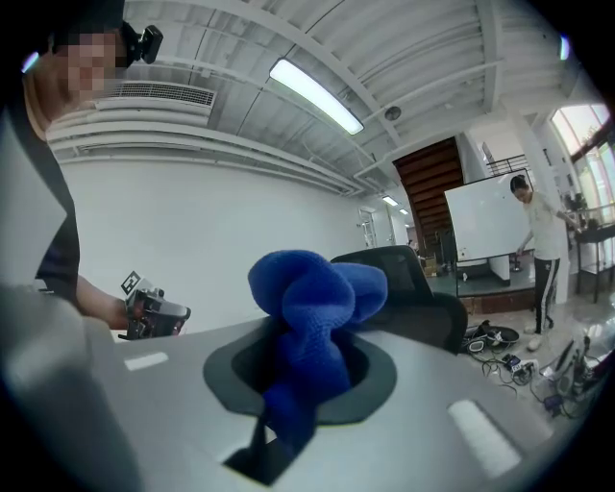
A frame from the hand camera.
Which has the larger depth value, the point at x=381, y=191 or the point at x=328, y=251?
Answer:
the point at x=381, y=191
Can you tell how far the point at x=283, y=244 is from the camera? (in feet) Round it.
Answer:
approximately 7 feet
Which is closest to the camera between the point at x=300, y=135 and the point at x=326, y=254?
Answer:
the point at x=300, y=135
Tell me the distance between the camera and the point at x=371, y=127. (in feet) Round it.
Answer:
approximately 6 feet
